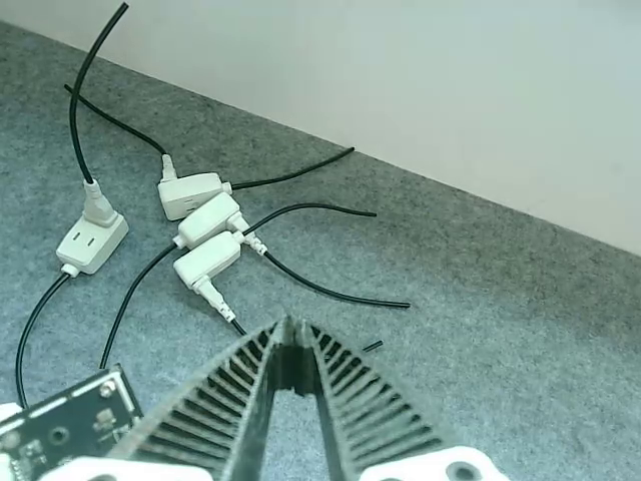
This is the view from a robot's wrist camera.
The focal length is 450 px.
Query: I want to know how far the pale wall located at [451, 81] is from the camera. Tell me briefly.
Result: Approximately 13.7 inches.
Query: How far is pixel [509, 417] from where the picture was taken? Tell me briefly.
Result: Close to 13.4 inches.
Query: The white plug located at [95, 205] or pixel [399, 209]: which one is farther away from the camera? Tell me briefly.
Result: It's pixel [399, 209].
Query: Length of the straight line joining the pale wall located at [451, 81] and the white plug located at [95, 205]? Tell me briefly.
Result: approx 11.1 inches
